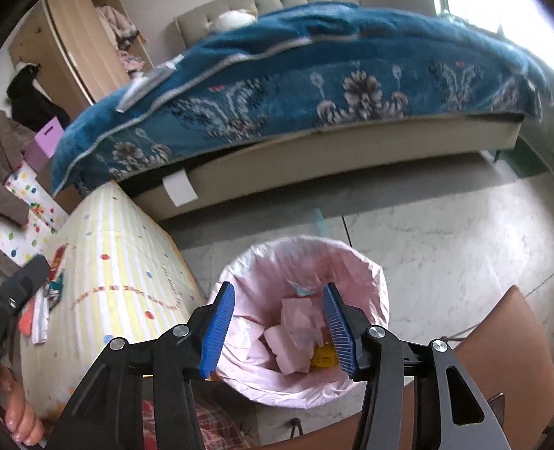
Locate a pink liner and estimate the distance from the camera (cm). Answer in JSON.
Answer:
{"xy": [366, 273], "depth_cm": 29.0}

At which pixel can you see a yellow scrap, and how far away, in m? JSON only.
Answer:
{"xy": [324, 357], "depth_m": 0.378}

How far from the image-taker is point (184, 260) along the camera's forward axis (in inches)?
29.09

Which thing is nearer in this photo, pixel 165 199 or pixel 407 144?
pixel 407 144

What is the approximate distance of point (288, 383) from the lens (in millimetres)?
311

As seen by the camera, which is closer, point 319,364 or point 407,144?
point 319,364

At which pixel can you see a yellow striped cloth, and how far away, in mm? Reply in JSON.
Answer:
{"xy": [123, 262], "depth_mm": 288}

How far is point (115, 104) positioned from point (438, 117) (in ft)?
2.707

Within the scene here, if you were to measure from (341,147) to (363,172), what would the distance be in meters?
0.266

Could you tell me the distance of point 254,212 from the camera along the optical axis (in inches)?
30.82

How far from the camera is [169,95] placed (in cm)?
35.8

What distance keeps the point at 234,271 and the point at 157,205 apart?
431mm

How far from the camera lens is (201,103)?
396mm

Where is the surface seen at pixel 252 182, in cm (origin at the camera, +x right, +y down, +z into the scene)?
(-6.9, -12.0, 61.8)

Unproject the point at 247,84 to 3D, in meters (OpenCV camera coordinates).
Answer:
(-0.058, -0.278, 0.376)

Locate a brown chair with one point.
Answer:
(511, 349)

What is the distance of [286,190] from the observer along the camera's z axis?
2.640 ft

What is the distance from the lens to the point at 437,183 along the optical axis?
0.651 metres

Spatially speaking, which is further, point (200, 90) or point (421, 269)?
point (421, 269)

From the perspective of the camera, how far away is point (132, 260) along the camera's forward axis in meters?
0.316

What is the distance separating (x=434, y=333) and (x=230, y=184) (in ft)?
2.210

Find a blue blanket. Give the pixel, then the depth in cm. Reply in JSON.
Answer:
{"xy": [311, 78], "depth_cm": 37.0}
